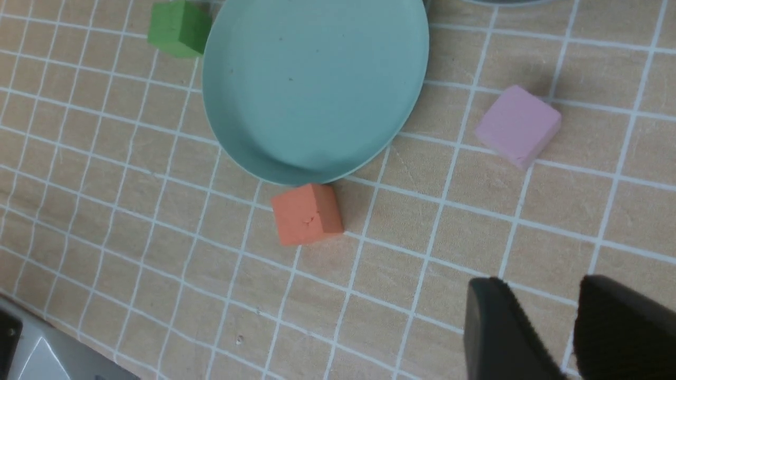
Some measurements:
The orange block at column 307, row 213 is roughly 1.8 inches across.
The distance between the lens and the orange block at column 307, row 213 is 12.9 inches.
